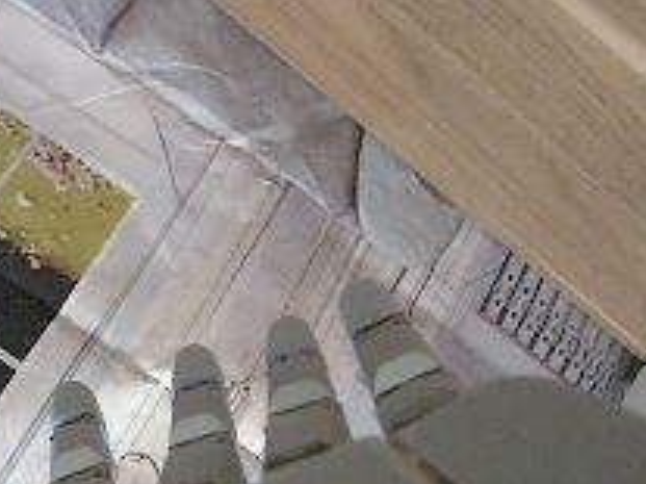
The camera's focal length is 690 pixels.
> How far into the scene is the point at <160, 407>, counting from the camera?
~38.5 centimetres
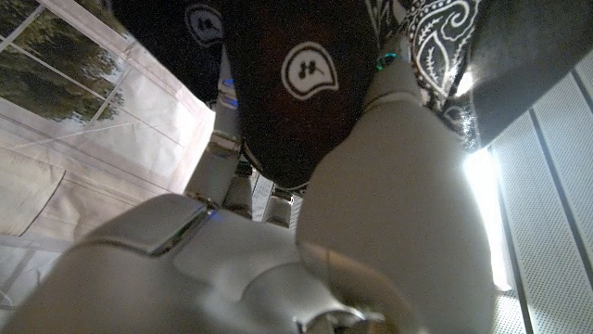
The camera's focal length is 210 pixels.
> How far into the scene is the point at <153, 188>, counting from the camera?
~46.3 centimetres
